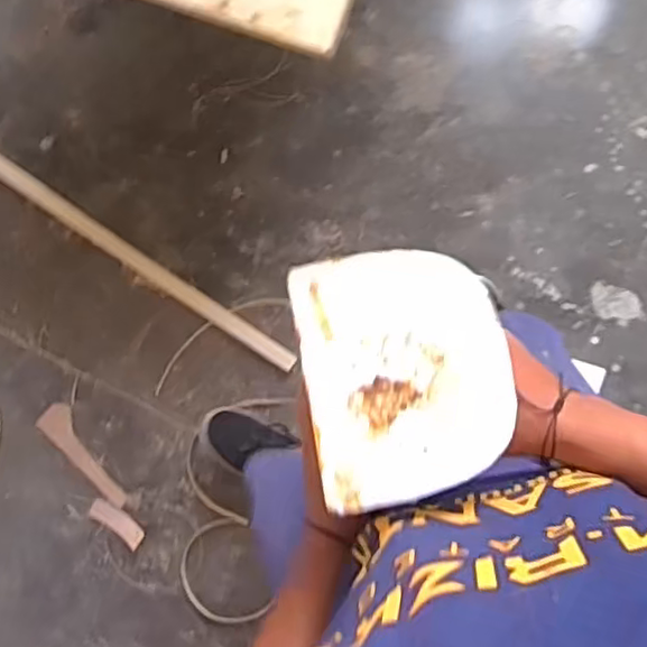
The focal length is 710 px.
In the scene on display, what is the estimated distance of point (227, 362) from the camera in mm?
1416

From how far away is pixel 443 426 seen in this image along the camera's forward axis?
16.62 inches

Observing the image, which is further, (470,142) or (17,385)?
(17,385)

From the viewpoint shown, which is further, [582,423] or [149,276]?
[149,276]

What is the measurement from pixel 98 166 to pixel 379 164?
0.561 metres

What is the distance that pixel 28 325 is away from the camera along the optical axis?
146.3cm

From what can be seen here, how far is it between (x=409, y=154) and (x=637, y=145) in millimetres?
408

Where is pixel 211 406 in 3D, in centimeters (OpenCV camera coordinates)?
(-22.7, 16.3, 143.3)

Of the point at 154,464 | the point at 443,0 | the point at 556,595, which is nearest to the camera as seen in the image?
the point at 556,595

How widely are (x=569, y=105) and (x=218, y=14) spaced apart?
2.356 feet

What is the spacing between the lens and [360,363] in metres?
0.436

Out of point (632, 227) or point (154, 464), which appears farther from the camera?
point (154, 464)

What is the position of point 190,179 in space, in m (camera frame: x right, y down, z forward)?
(-0.263, -0.285, 1.369)

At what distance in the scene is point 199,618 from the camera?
152.8cm

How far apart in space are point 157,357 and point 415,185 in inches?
24.20

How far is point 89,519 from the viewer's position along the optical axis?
1.538 metres

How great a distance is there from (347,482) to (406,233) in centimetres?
97.6

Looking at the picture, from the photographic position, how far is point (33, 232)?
143.1cm

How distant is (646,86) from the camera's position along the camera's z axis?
125.9cm

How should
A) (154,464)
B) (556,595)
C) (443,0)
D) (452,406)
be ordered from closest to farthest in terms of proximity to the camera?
(556,595), (452,406), (443,0), (154,464)

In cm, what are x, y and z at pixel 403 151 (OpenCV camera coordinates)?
(14.8, -32.4, 131.1)

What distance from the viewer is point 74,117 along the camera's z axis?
139.5 centimetres

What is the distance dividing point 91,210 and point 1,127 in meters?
0.264
